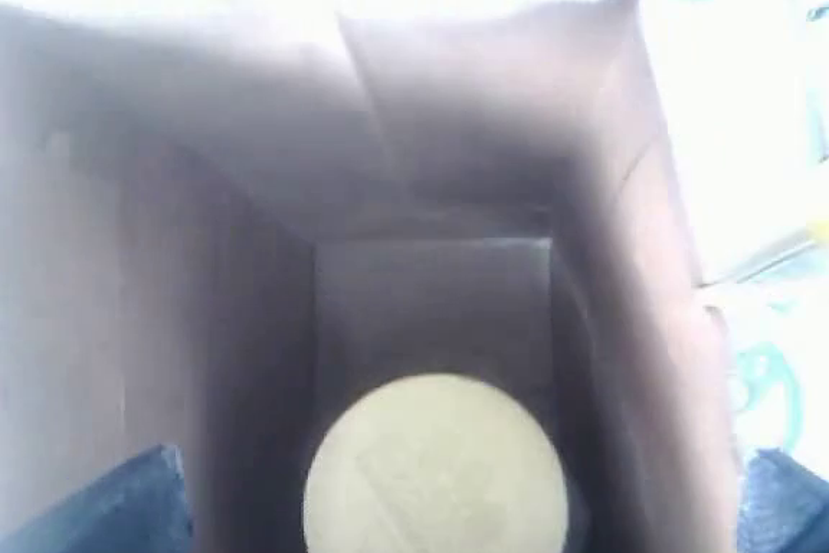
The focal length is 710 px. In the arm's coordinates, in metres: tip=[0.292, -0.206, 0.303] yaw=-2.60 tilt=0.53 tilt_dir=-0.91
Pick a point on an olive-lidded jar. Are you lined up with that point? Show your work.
Olive-lidded jar: at (433, 507)
Going straight down, the gripper lands at: (488, 461)
Offset right in the picture ≈ -0.020 m
Offset up in the picture ≈ -0.016 m
Picture right, in the arm's axes = (cos(yaw), sin(yaw)) = (cos(-2.60), sin(-2.60)) = (-0.857, -0.516)
Picture up, in the arm's axes = (-sin(yaw), cos(yaw)) = (0.516, -0.857)
Move = offset right × picture right + offset up × picture up = -0.020 × (-0.857, -0.516) + (-0.016) × (0.516, -0.857) = (0.009, 0.024) m
Target = tip + move = (0.292, -0.206) + (0.009, 0.024) = (0.301, -0.182) m
Length of the move = √(0.009² + 0.024²) = 0.026 m
Lined up (within 0.02 m)? 0.026 ≥ 0.02, so no
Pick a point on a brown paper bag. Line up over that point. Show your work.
Brown paper bag: at (187, 284)
Going straight down, the gripper lands at: (488, 461)
Offset right in the picture ≈ -0.107 m
Offset up in the picture ≈ 0.062 m
Picture right, in the arm's axes = (cos(yaw), sin(yaw)) = (cos(-2.60), sin(-2.60)) = (-0.857, -0.516)
Picture up, in the arm's axes = (-sin(yaw), cos(yaw)) = (0.516, -0.857)
Move = offset right × picture right + offset up × picture up = -0.107 × (-0.857, -0.516) + 0.062 × (0.516, -0.857) = (0.124, 0.002) m
Target = tip + move = (0.292, -0.206) + (0.124, 0.002) = (0.416, -0.204) m
Length of the move = √(0.124² + 0.002²) = 0.124 m
Lined up before moving (within 0.02 m)? 0.124 ≥ 0.02, so no
